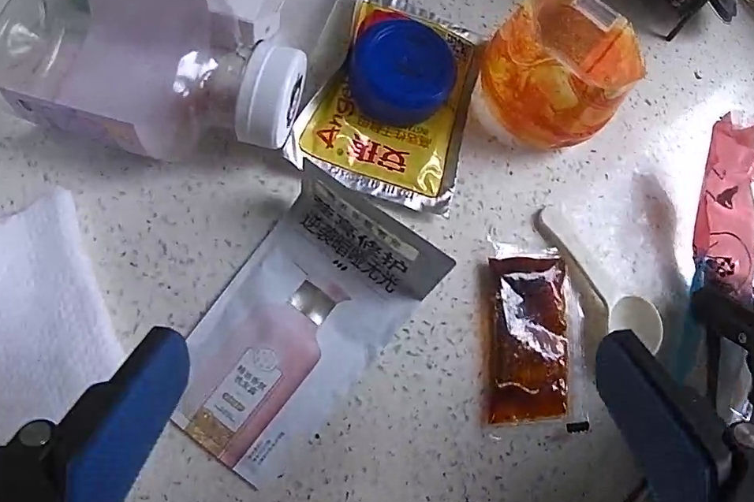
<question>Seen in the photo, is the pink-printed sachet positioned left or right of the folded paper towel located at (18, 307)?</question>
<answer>Right.</answer>
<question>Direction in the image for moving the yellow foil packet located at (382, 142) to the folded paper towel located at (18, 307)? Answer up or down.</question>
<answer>Down.</answer>
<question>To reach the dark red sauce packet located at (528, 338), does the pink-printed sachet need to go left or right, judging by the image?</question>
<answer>Right.</answer>
